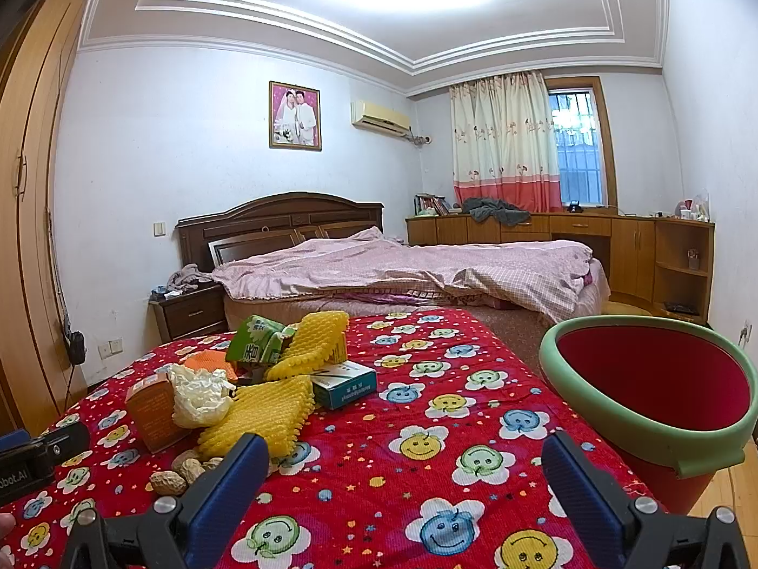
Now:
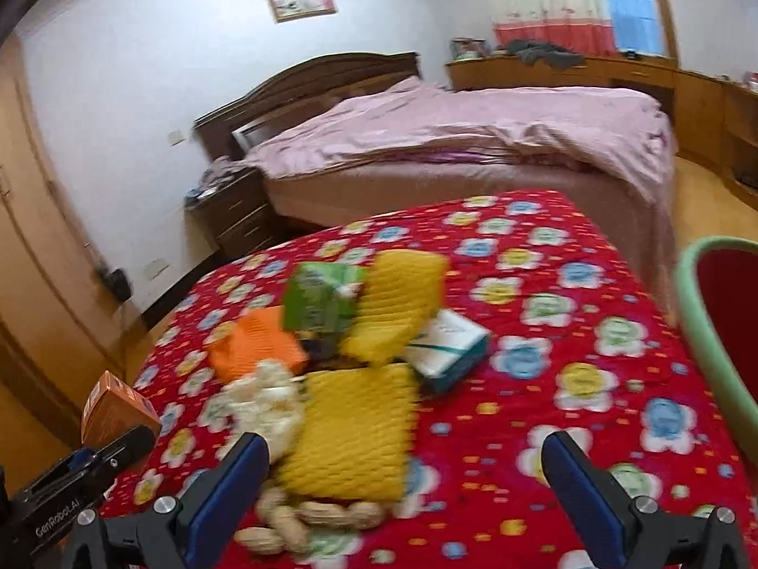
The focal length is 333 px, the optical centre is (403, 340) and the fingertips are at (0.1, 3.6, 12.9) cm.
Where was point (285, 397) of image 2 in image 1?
[218, 386]
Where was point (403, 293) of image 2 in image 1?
[319, 335]
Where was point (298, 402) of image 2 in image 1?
[227, 395]
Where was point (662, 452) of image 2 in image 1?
[516, 439]
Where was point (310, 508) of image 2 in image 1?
[215, 461]
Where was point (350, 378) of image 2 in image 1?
[268, 386]
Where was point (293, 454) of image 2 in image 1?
[214, 427]
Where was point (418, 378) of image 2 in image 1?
[316, 388]
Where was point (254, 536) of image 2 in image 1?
[164, 474]
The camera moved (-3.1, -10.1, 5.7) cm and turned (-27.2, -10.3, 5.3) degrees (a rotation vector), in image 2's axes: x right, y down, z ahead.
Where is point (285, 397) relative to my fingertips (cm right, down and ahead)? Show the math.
Same point in image 1: (218, 386)
Lens distortion: significant, but it mostly cancels in the depth
Corrected for the turn = (218, 386) rotated by (27.2, 10.3, -5.3) degrees = (283, 240)
Disparity in y = 240 - 397 = -157 px
Pixels from centre = 240 - 340 = -100 px
Depth = (focal length * move down - pixels from centre * move ahead) / disparity = (333 * (-10.1) - (-100) * 5.7) / (-157) = (-3363.3 - (-570)) / (-157) = -2793.3 / (-157) = 17.8 cm
Right of the camera ~ -6.7 cm
Down from the camera ~ 3.3 cm
From the fingertips = (right, down, depth) - fingertips = (-6.7, 3.3, 17.8) - (0.1, 3.6, 12.9) = (-6.8, -0.3, 4.9) cm
Between the fingers? no
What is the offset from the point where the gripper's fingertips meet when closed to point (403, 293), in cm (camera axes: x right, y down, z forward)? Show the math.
Same point in image 1: (319, 335)
Lens distortion: small
Corrected for the turn = (319, 335) rotated by (27.2, 10.3, -5.3) degrees = (367, 171)
Disparity in y = 171 - 293 = -122 px
Pixels from centre = 171 - 340 = -169 px
Depth = (focal length * move down - pixels from centre * move ahead) / disparity = (333 * (-10.1) - (-169) * 5.7) / (-122) = (-3363.3 - (-963.3)) / (-122) = -2400 / (-122) = 19.7 cm
Right of the camera = (x - centre x) * depth / focal length = (403 - 403) * 19.7 / 333 = 0.0 cm
Down from the camera = (y - centre y) * depth / focal length = (293 - 340) * 19.7 / 333 = -2.8 cm
From the fingertips = (right, down, depth) - fingertips = (0.0, -2.8, 19.7) - (0.1, 3.6, 12.9) = (-0.1, -6.4, 6.8) cm
Between the fingers? no
